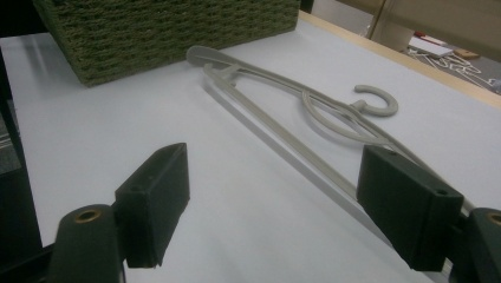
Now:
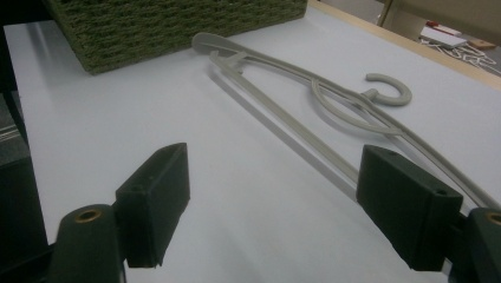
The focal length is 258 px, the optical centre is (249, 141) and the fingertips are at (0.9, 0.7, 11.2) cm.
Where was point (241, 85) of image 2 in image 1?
[234, 97]
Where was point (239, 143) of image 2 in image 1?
[232, 153]
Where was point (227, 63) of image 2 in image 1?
[220, 75]
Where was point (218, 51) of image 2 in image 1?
[211, 63]
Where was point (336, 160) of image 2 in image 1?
[326, 170]
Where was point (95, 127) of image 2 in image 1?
[90, 138]
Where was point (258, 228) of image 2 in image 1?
[251, 235]
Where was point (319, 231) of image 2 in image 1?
[311, 239]
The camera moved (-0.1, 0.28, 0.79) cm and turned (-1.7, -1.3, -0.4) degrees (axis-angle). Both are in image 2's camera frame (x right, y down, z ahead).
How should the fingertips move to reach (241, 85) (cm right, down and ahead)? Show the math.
In image 1: (234, 97)
Lens distortion: small
Without the rotation = (234, 97) rotated by (1.7, 1.3, 0.4) degrees = (240, 89)
Disparity in y = 89 - 85 = 4 px, too small to triangulate
Depth by eye ≈ 28.6 cm
Right of the camera = (x - centre x) × depth / focal length = (241 - 249) × 28.6 / 258 = -0.9 cm
Down from the camera = (y - centre y) × depth / focal length = (85 - 141) × 28.6 / 258 = -6.2 cm
Offset = (right, down, depth) - fingertips = (-0.9, -6.2, 28.6) - (0.9, 0.7, 11.2) = (-1.8, -6.9, 17.4) cm
If I closed now, would that point be between the fingertips? no
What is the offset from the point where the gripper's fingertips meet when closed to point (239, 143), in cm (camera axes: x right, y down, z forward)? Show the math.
In image 1: (232, 153)
Lens distortion: small
Without the rotation = (232, 153) rotated by (1.7, 1.3, 0.4) degrees = (238, 145)
Disparity in y = 145 - 143 = 2 px, too small to triangulate
Depth by eye ≈ 24.8 cm
Right of the camera = (x - centre x) × depth / focal length = (239 - 249) × 24.8 / 258 = -1.0 cm
Down from the camera = (y - centre y) × depth / focal length = (143 - 141) × 24.8 / 258 = 0.2 cm
Offset = (right, down, depth) - fingertips = (-1.0, 0.2, 24.8) - (0.9, 0.7, 11.2) = (-1.9, -0.5, 13.6) cm
If I closed now, would that point be between the fingertips? no
